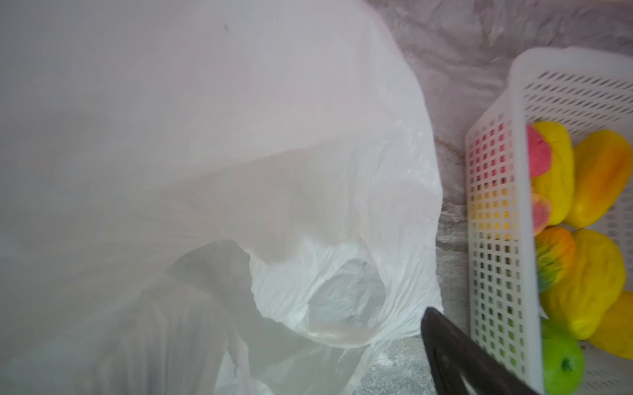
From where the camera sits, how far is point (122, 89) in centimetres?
26.2

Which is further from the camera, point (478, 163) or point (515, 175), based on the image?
point (478, 163)

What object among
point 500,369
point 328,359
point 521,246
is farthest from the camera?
point 328,359

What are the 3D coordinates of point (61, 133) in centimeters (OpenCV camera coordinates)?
(-28.5, -6.3, 25.0)

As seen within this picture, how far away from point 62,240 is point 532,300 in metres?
0.455

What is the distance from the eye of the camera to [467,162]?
29.3cm

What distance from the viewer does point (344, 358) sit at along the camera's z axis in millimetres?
257

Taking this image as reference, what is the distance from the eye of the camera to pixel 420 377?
0.264 meters

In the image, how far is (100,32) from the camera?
0.267m

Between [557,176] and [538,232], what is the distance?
2.88 inches

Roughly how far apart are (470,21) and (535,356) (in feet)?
1.306

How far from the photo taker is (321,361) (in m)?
0.255

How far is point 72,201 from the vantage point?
0.800ft

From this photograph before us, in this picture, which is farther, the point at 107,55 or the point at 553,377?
the point at 107,55

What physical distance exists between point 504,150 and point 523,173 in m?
0.035

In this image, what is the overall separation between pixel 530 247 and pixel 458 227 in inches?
4.09

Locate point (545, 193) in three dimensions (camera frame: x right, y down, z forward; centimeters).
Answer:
(27.4, 0.0, 26.3)

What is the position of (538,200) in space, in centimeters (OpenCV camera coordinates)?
(23.7, 0.7, 23.5)

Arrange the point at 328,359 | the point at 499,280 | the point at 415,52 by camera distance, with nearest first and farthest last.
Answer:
the point at 499,280 < the point at 328,359 < the point at 415,52

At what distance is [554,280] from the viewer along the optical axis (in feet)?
0.801

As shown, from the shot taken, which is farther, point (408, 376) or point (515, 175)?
point (408, 376)

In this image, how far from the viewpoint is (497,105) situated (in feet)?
0.785

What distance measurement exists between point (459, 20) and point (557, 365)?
1.344 ft
